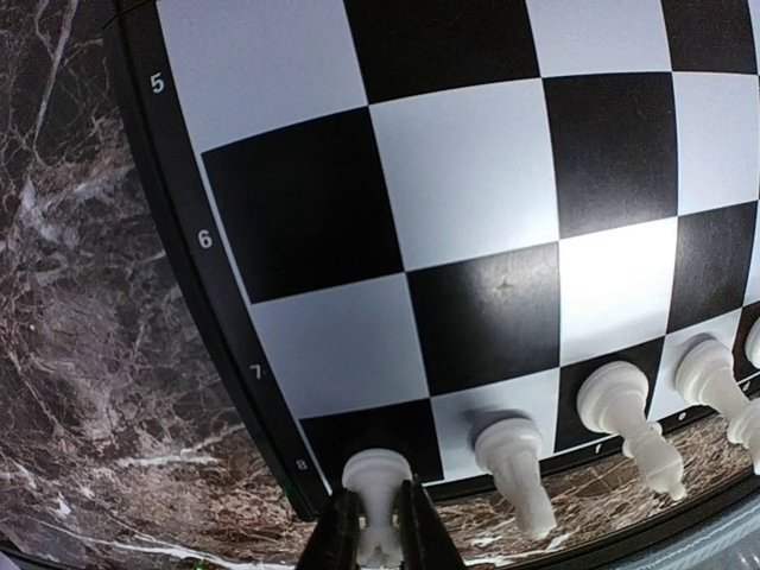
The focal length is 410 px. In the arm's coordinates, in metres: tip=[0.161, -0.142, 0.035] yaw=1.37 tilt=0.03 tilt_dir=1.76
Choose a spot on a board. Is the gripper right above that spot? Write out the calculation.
Board: pixel (444, 208)
Going straight down, the gripper lands at: (379, 502)
Offset right in the picture ~ 0.012 m
Offset up in the picture ~ 0.070 m
Picture right, in the arm's axes = (cos(yaw), sin(yaw)) = (cos(1.37), sin(1.37)) = (0.199, 0.980)
Picture up, in the arm's axes = (-sin(yaw), cos(yaw)) = (-0.980, 0.199)
Move = offset right * picture right + offset up * picture up = 0.012 * (0.199, 0.980) + 0.070 * (-0.980, 0.199) = (-0.066, 0.026) m
Target = tip + move = (0.161, -0.142) + (-0.066, 0.026) = (0.095, -0.116) m
Distance to move = sqrt((-0.066)**2 + 0.026**2) = 0.071 m
Lined up (within 0.02 m)? 0.071 >= 0.02, so no
